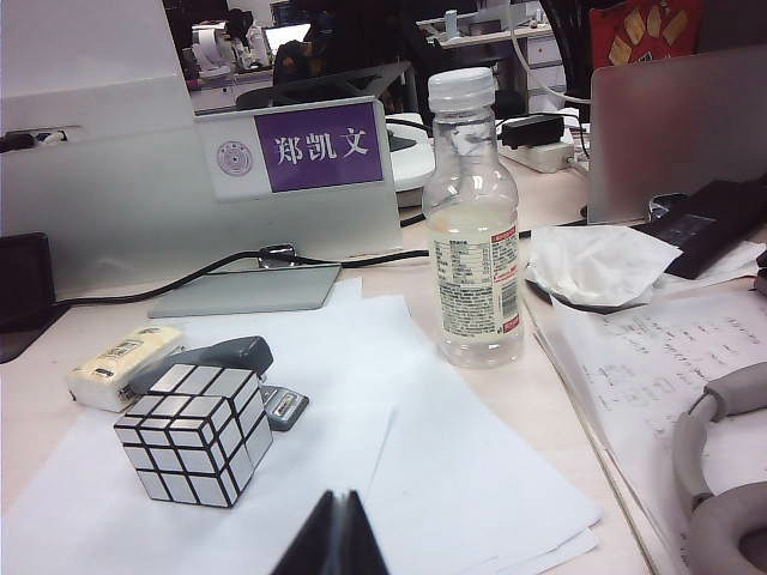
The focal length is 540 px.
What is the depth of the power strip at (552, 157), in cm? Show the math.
Actual size ≈ 9.2 cm
Opposite edges: (515, 160), (572, 156)
Size in pixels = √((572 − 515)² + (160 − 156)²) = 57 px
Distance = focal length × actual size ÷ size in pixels = 540 × 9.2 ÷ 57 = 87.2 cm
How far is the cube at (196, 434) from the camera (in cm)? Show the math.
Actual size ≈ 9.3 cm
Opposite edges: (114, 427), (271, 441)
Size in pixels = √((271 − 114)² + (441 − 427)²) = 158 px
Distance = focal length × actual size ÷ size in pixels = 540 × 9.3 ÷ 158 = 31.8 cm
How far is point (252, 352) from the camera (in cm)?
36.0
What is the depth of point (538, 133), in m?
0.840
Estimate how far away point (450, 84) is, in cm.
32.5
